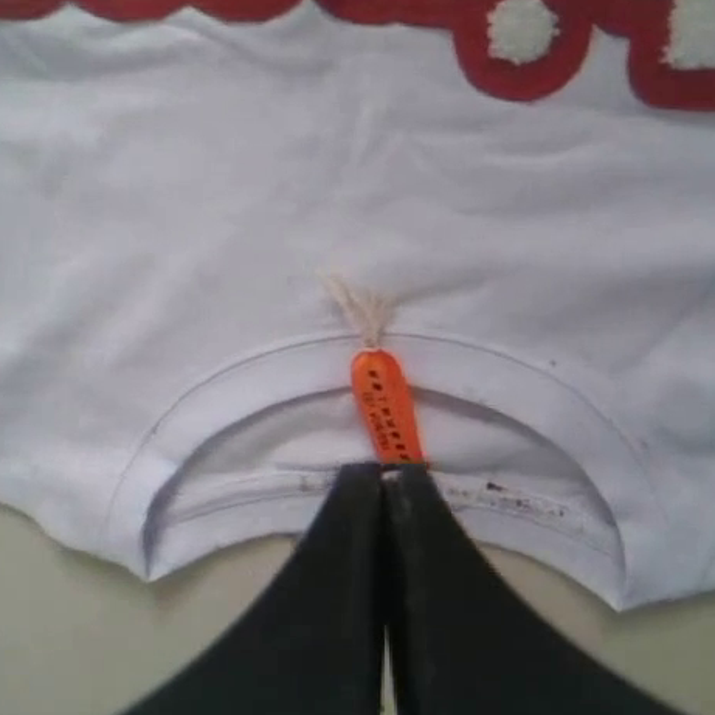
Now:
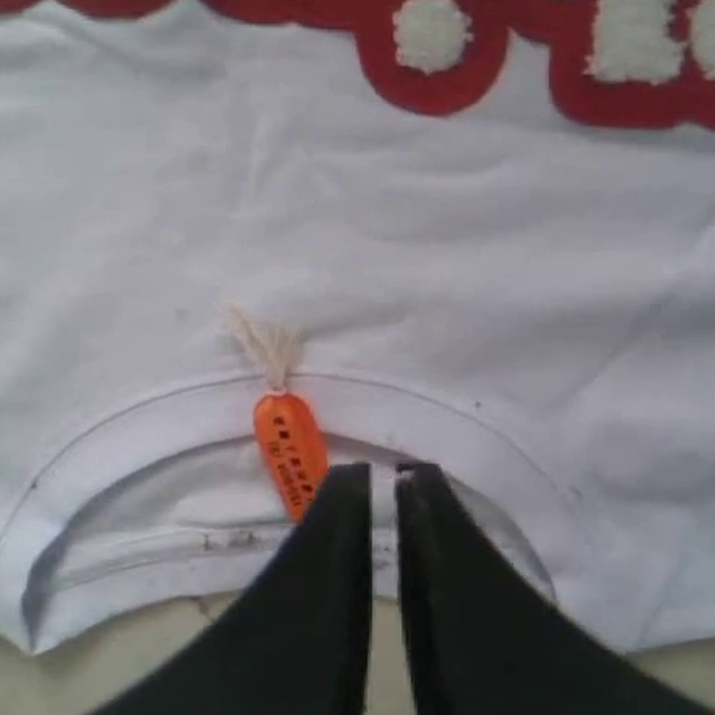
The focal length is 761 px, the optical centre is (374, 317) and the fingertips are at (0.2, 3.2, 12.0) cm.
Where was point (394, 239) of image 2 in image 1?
[482, 213]
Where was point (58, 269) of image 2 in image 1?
[184, 240]
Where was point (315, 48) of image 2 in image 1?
[416, 45]
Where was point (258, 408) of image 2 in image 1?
[355, 363]
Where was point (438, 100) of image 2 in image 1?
[525, 87]
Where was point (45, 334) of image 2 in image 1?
[170, 297]
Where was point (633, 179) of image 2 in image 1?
[704, 157]
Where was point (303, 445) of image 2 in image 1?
[393, 398]
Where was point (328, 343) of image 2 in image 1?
[418, 306]
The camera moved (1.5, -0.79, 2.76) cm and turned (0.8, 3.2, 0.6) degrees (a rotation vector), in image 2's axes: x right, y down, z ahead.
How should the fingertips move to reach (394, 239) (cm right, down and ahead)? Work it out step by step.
In image 1: (482, 213)
Lens distortion: small
With the camera's turn undone = (482, 213) rotated by (-0.8, -3.2, -0.6) degrees = (438, 224)
Disparity in x = 438 − 394 = 44 px
Pixels from centre = 438 − 374 = 64 px
Depth = (focal length × move right − pixels from centre × move ahead) / disparity = (761 × 1.5 − 64 × 2.76) / 44 = (1141.5 − 176.64) / 44 = 964.86 / 44 = 21.9 cm
Right of the camera = (x − centre x) × depth / focal length = (394 − 374) × 21.9 / 761 = 0.6 cm
Down from the camera = (y − centre y) × depth / focal length = (239 − 317) × 21.9 / 761 = -2.2 cm
From the fingertips = (right, down, depth) − fingertips = (0.6, -2.2, 21.9) − (0.2, 3.2, 12.0) = (0.4, -5.4, 9.9) cm
If I closed now, would that point be between the fingertips? no
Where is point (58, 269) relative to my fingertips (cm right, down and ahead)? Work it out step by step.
In image 1: (184, 240)
Lens distortion: small
With the camera's turn undone = (184, 240) rotated by (-0.8, -3.2, -0.6) degrees = (138, 252)
Disparity in x = 138 − 58 = 80 px
Pixels from centre = 138 − 374 = -236 px
Depth = (focal length × move right − pixels from centre × move ahead) / disparity = (761 × 1.5 − (-236) × 2.76) / 80 = (1141.5 − (-651.36)) / 80 = 1792.86 / 80 = 22.4 cm
Right of the camera = (x − centre x) × depth / focal length = (58 − 374) × 22.4 / 761 = -9.3 cm
Down from the camera = (y − centre y) × depth / focal length = (269 − 317) × 22.4 / 761 = -1.4 cm
From the fingertips = (right, down, depth) − fingertips = (-9.3, -1.4, 22.4) − (0.2, 3.2, 12.0) = (-9.5, -4.6, 10.4) cm
If I closed now, would that point be between the fingertips? no
